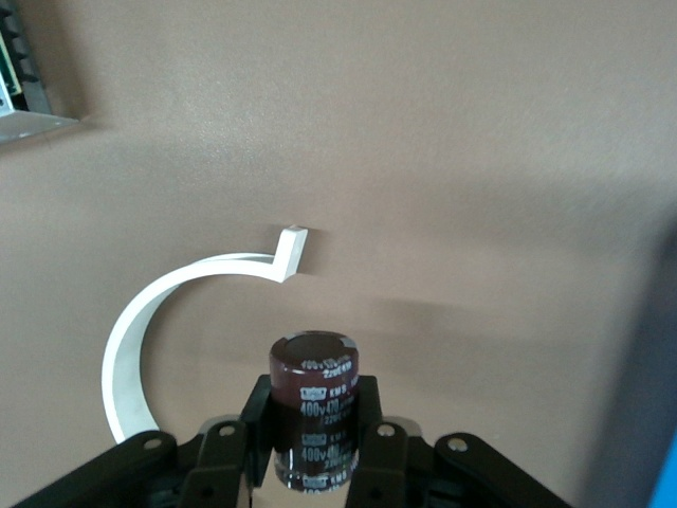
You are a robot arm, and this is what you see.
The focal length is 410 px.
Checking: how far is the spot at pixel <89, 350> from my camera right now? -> Around 25.0 centimetres
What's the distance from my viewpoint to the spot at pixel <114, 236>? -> Around 23.2 centimetres
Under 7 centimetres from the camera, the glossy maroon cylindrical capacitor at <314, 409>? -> Nope
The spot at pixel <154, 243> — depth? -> Around 22.9 centimetres
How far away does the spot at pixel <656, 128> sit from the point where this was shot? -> Around 18.4 centimetres
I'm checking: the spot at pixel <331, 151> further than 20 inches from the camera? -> Nope
